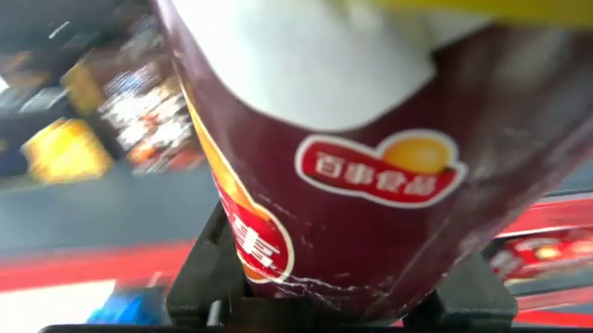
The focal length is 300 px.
<question>the spot at pixel (167, 268) or the spot at pixel (570, 194) nearer to camera</question>
<answer>spot at pixel (167, 268)</answer>
<question>Q: distance between the spot at pixel (143, 280) and the spot at pixel (167, 268), in cm?</question>
<answer>3.1</answer>
<question>How much farther from the viewer is the spot at pixel (56, 178) than the spot at pixel (143, 280), in cm?</question>
<answer>5.2</answer>
<question>Please report the distance between the lens and the spot at pixel (58, 210). Give it in cm.</question>
<answer>35.4</answer>
<question>For this photo, is the spot at pixel (540, 273) or the spot at pixel (18, 27) closer to the camera?</question>
<answer>spot at pixel (18, 27)</answer>
